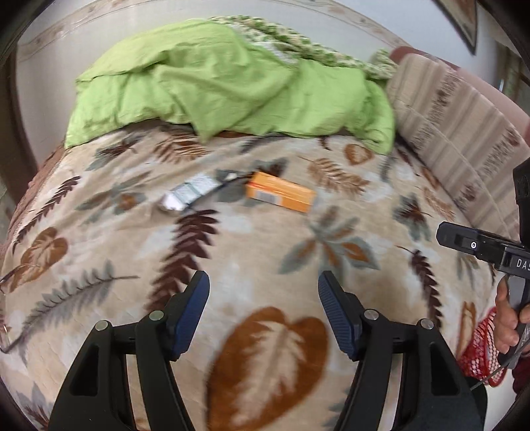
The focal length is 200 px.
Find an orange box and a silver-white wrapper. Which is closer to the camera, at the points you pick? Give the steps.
Orange box: pixel (281, 191), depth ~ 31.5 cm
Silver-white wrapper: pixel (190, 193), depth ~ 27.3 cm
Compare the depths: 27.3 < 31.5
Answer: silver-white wrapper
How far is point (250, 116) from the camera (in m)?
0.47
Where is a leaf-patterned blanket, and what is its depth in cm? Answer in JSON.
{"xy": [265, 252], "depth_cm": 26.5}
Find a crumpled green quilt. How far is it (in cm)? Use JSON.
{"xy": [232, 83], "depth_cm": 39.5}
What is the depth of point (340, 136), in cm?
59.8
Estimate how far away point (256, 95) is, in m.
0.43
